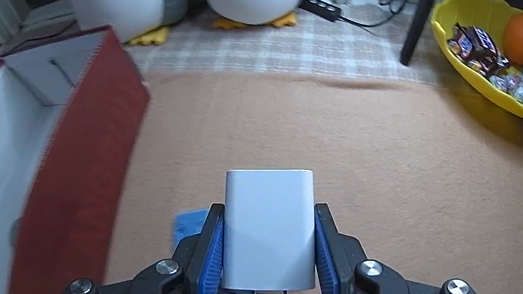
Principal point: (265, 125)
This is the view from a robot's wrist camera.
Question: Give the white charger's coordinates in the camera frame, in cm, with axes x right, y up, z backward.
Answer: 0.0, -3.9, -9.8

